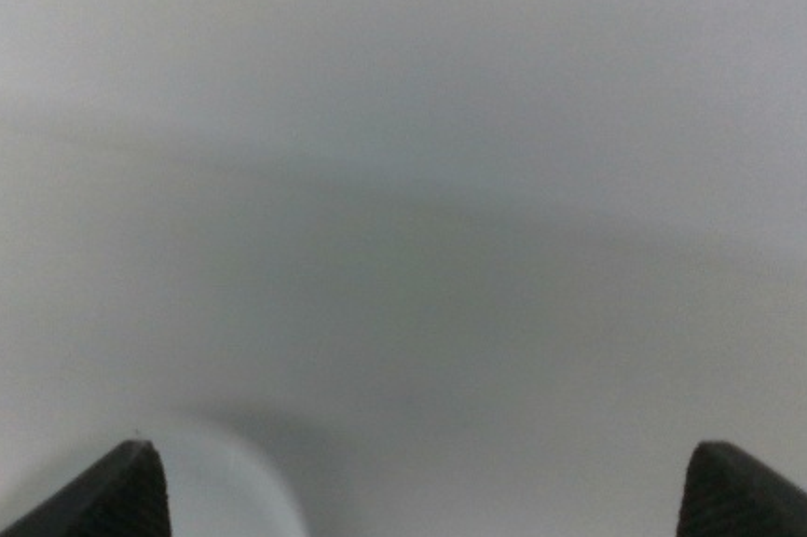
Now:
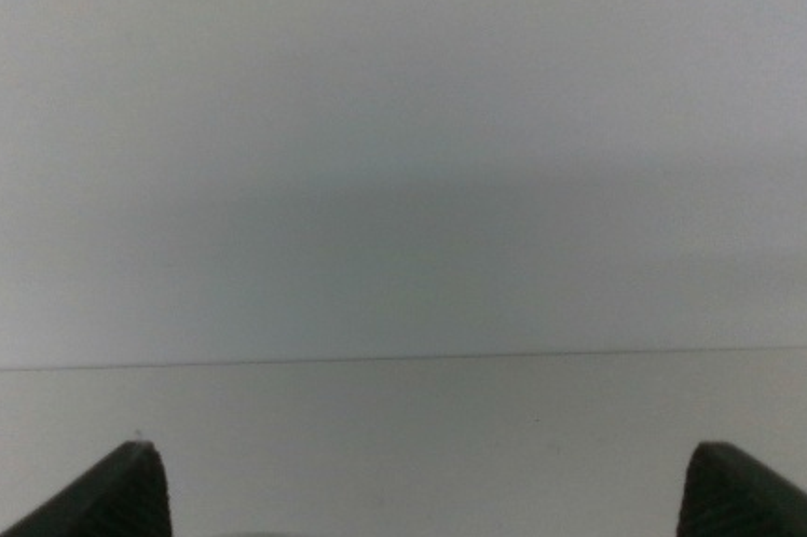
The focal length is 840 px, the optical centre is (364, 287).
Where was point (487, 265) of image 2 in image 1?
[626, 109]
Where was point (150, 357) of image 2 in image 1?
[164, 124]
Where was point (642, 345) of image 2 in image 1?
[777, 237]
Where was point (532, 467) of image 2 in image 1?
[614, 367]
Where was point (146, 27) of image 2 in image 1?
out of view
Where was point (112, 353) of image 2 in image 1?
[118, 110]
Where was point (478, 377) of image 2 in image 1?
[565, 234]
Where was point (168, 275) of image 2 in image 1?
[202, 33]
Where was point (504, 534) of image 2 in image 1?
[568, 446]
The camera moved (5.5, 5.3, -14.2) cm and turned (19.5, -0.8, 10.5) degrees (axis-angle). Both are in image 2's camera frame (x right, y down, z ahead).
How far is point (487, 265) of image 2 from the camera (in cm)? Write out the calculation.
Match in image 1: (626, 109)
Lens distortion: small
Without the rotation = (626, 109) rotated by (-19.5, 0.8, -10.5) degrees = (623, 351)
Disparity in x = 623 − 487 = 136 px
Pixels from centre = 623 − 364 = 259 px
Depth = (focal length × move right − pixels from centre × move ahead) ÷ disparity = (840 × 5.5 − 259 × (-14.2)) ÷ 136 = (4620 − (-3677.8)) ÷ 136 = 8297.8 ÷ 136 = 61.0 cm
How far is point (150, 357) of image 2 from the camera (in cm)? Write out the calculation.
Match in image 1: (164, 124)
Lens distortion: small
Without the rotation = (164, 124) rotated by (-19.5, 0.8, -10.5) degrees = (177, 449)
Disparity in y = 449 − 357 = 92 px
Pixels from centre = 449 − 287 = 162 px
Depth = (focal length × move down − pixels from centre × move ahead) ÷ disparity = (840 × 5.3 − 162 × (-14.2)) ÷ 92 = (4452 − (-2300.4)) ÷ 92 = 6752.4 ÷ 92 = 73.4 cm
